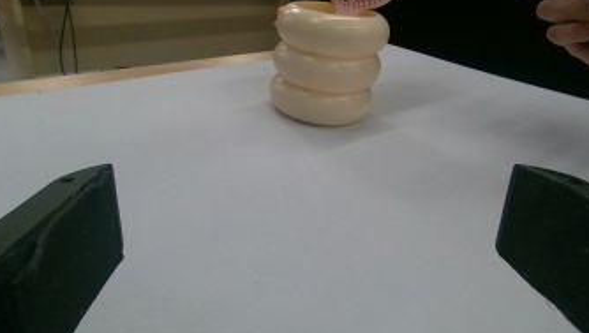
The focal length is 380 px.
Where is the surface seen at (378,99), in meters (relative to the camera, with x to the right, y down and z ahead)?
(0.096, -0.077, 0.449)

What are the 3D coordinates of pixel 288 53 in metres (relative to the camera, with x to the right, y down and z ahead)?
(-0.006, -0.101, 0.343)

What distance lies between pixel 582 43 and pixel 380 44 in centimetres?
18.4

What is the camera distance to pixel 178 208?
227 mm

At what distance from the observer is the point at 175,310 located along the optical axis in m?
0.165

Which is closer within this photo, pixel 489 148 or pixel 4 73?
pixel 489 148

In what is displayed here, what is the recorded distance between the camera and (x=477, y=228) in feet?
0.827

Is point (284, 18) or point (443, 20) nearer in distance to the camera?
point (284, 18)

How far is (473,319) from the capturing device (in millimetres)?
185

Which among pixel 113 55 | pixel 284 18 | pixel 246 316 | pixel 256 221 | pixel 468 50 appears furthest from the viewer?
pixel 113 55

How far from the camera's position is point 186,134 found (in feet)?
1.028

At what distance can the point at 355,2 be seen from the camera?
1.142 feet

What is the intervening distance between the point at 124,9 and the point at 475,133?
146.6 cm

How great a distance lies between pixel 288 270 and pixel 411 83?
397 mm

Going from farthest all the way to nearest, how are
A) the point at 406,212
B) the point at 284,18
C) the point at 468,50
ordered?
the point at 468,50 > the point at 284,18 > the point at 406,212

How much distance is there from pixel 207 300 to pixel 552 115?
0.470 m

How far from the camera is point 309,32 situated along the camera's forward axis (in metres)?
0.321

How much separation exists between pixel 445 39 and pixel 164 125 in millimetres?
761

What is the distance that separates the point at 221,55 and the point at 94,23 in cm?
59.0

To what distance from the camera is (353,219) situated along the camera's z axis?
0.795 ft

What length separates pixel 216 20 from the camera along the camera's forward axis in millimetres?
1720

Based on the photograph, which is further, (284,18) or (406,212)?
(284,18)

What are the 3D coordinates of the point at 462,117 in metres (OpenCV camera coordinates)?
(0.182, -0.054, 0.430)
